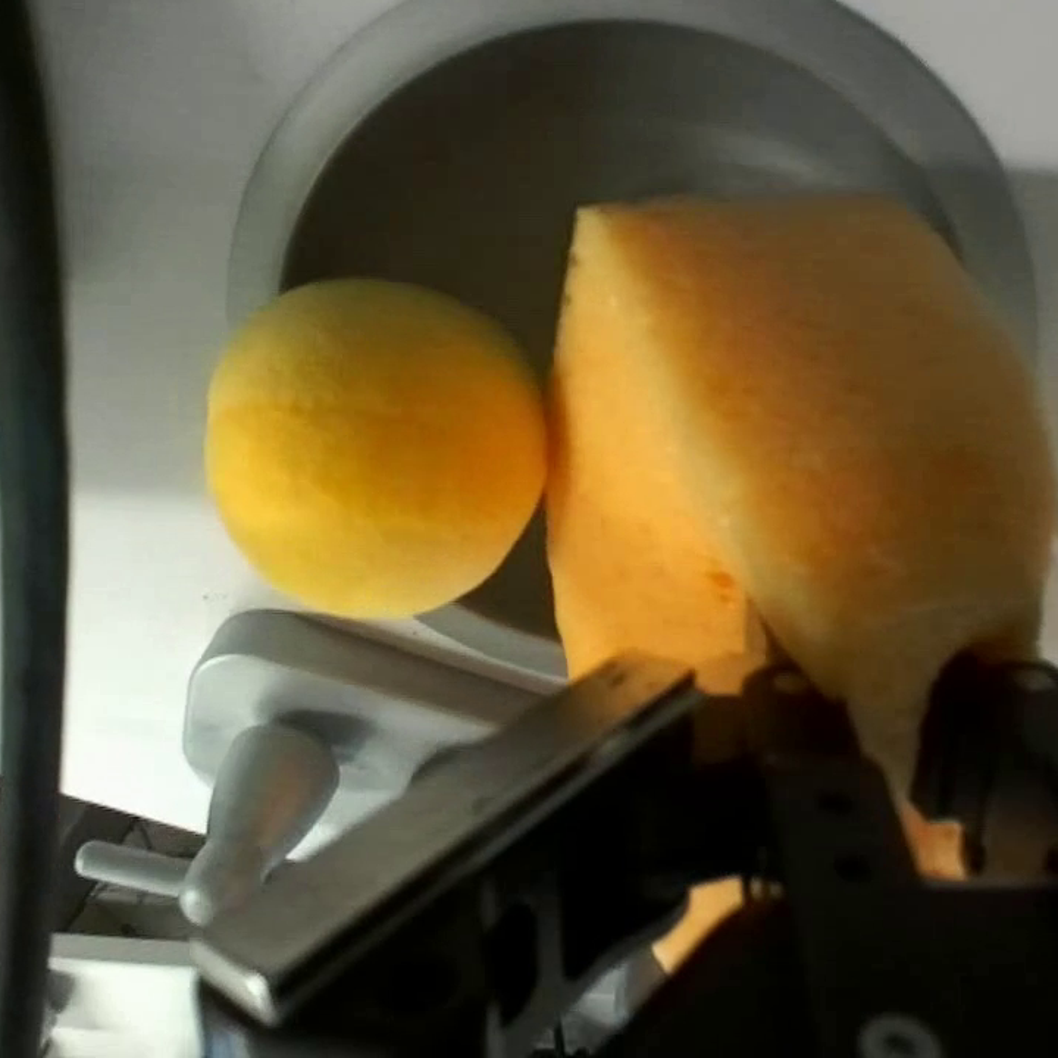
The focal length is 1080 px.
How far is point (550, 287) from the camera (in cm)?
21.5
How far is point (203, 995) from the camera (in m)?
0.083
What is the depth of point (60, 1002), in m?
0.859
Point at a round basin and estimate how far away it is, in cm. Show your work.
Position in the image: (507, 112)
Edges: (249, 188), (1008, 188)
Apparent size = 1008 - 249 = 759 px
Actual size ≈ 14.3 cm
Depth = focal length · actual size / apparent size = 1080 · 14.3 / 759 = 20.3 cm
